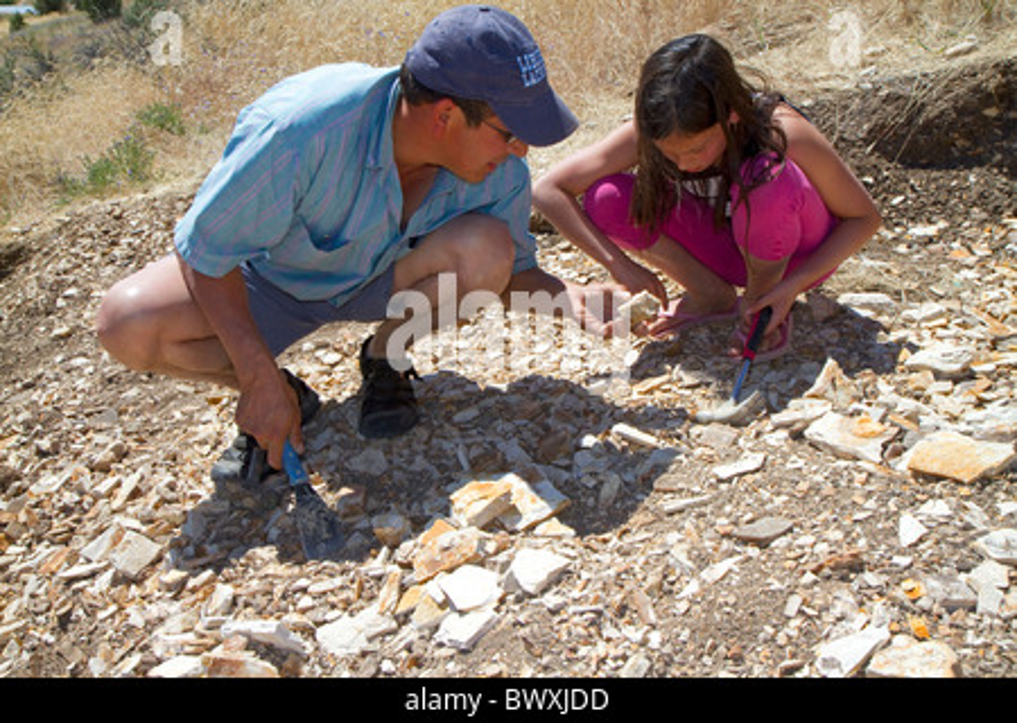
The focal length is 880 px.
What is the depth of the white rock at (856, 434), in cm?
210.0
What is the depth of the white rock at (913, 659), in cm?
150.6
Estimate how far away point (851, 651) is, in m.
1.550
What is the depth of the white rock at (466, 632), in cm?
174.1
